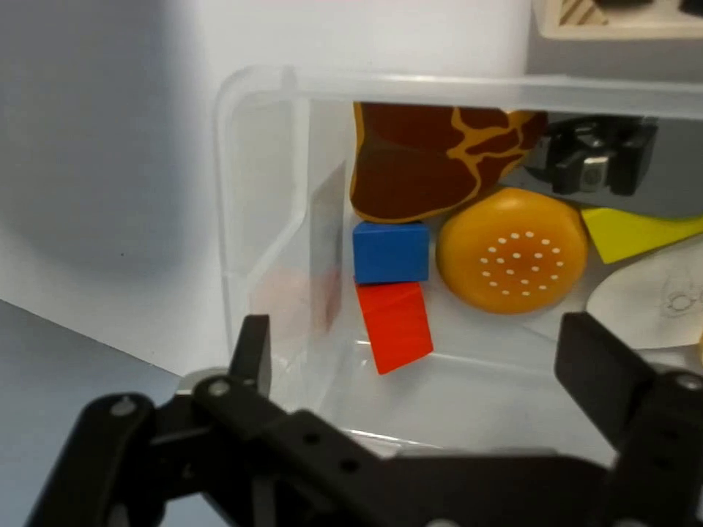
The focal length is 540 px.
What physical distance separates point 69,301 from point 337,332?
218 mm

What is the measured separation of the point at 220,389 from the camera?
112 mm

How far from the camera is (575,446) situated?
1.168 feet

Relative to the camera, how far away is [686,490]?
0.081 m

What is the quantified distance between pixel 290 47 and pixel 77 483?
0.711 feet

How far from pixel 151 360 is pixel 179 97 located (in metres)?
0.229

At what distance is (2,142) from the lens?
324 millimetres

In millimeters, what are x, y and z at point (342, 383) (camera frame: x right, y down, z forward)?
(-7, 83, 372)

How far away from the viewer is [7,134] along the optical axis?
319 mm

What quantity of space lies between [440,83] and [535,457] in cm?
8.9

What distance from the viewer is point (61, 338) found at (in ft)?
1.362

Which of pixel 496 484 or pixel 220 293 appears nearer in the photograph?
pixel 496 484

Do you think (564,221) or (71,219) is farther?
(71,219)

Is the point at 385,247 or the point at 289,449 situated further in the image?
the point at 385,247

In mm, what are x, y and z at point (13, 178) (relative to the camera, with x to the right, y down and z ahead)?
(-222, -56, 340)

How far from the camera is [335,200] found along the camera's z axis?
26.9cm

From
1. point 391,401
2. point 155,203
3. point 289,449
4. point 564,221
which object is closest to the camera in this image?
point 289,449

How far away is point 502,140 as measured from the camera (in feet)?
0.763

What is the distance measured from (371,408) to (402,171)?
0.198 metres

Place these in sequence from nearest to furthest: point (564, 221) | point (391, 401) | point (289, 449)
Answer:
point (289, 449) < point (564, 221) < point (391, 401)

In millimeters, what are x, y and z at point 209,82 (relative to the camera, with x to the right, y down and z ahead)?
(-73, -92, 270)

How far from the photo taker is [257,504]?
0.097 meters

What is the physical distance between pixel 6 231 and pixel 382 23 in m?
0.304
